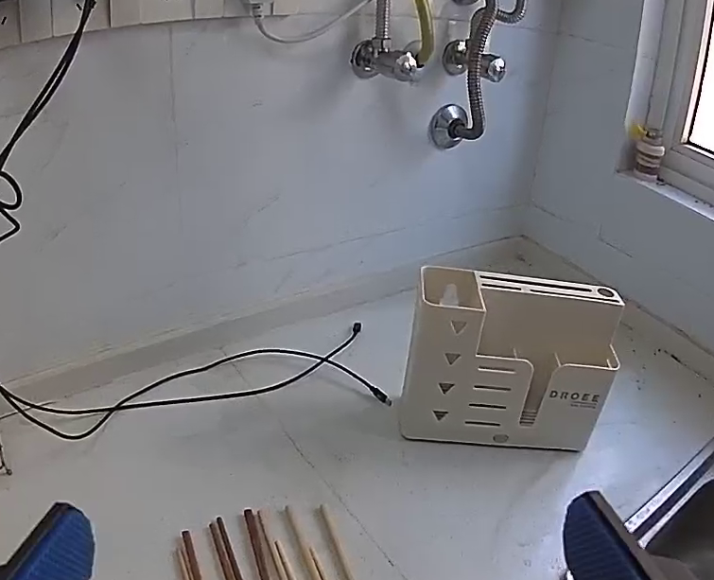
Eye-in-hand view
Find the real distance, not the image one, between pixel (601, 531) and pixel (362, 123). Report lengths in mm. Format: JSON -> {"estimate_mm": 673}
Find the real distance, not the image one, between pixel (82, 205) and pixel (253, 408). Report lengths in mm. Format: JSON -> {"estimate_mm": 292}
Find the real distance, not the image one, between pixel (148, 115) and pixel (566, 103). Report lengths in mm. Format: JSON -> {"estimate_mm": 641}
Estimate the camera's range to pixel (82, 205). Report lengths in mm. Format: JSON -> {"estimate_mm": 557}
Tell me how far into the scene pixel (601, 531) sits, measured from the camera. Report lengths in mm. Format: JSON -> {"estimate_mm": 93}
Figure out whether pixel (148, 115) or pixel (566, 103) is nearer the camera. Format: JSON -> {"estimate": "pixel (148, 115)"}
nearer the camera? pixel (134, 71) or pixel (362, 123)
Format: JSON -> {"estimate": "pixel (134, 71)"}
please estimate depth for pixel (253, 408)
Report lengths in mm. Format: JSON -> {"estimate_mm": 636}
